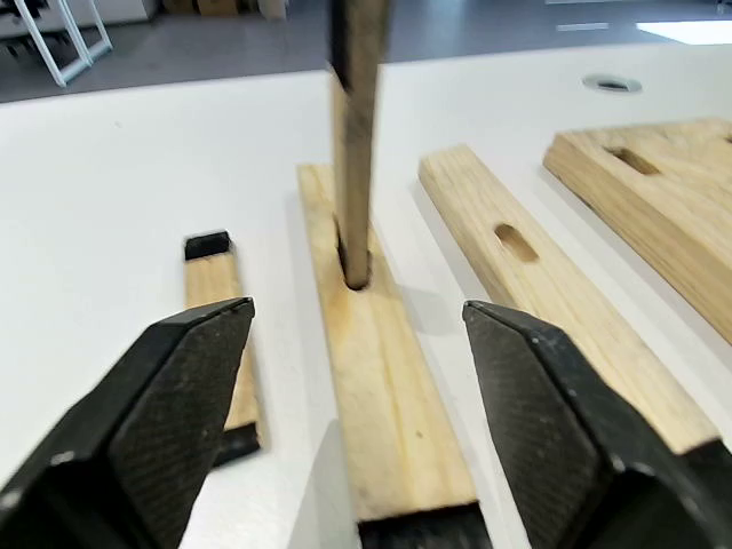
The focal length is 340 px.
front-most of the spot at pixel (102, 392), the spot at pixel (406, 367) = spot at pixel (102, 392)
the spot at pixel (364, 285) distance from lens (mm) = 153
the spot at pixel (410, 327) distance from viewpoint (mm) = 140
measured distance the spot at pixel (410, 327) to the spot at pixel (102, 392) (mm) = 104
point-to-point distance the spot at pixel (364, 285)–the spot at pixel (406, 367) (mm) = 43
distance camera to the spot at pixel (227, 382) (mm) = 85
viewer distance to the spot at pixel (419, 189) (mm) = 246
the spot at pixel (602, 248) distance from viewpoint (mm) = 202
